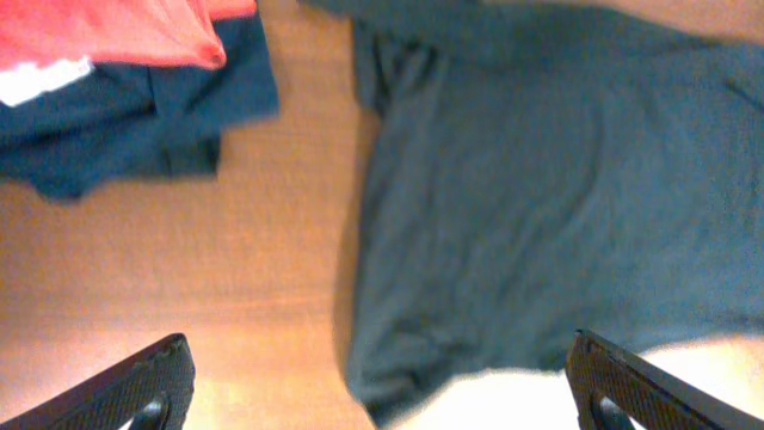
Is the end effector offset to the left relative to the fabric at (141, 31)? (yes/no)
no

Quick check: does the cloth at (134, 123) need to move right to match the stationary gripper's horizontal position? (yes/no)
yes

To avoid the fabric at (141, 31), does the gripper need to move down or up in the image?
down

